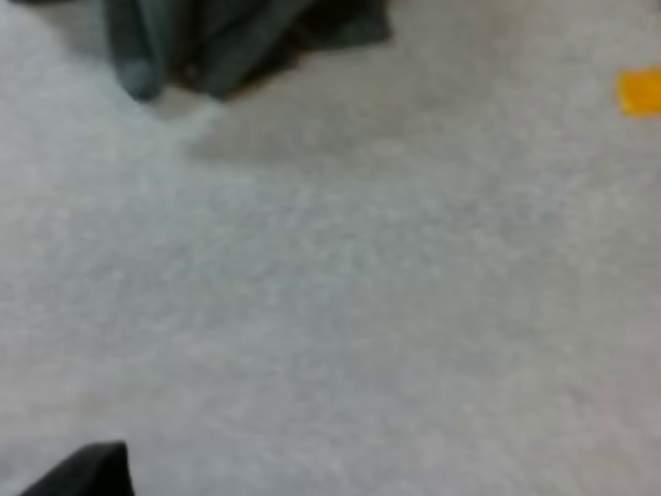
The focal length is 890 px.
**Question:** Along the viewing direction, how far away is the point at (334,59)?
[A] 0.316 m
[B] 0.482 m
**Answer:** [B] 0.482 m

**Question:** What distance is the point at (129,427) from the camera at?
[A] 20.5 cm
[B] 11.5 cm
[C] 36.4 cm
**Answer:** [C] 36.4 cm

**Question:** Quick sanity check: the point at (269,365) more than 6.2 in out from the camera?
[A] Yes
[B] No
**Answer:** [A] Yes

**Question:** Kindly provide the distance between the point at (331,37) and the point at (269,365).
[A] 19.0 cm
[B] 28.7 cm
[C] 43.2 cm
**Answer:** [A] 19.0 cm

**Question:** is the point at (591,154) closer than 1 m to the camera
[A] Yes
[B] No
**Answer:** [A] Yes

